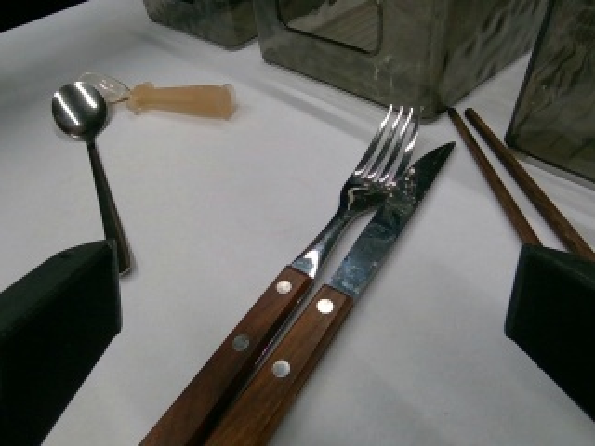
**If I'm looking through this camera, how far away is the spot at [333, 248]? Tell me briefly.**
The z-distance from the camera to the spot at [333, 248] is 17.3 cm.

**What's the camera depth reading for the spot at [294, 64]? Tell me briefly.**
In camera coordinates, the spot at [294, 64] has a depth of 27.7 cm.

**What's the camera depth reading for the spot at [144, 73]? Tell me briefly.**
In camera coordinates, the spot at [144, 73] has a depth of 32.2 cm.

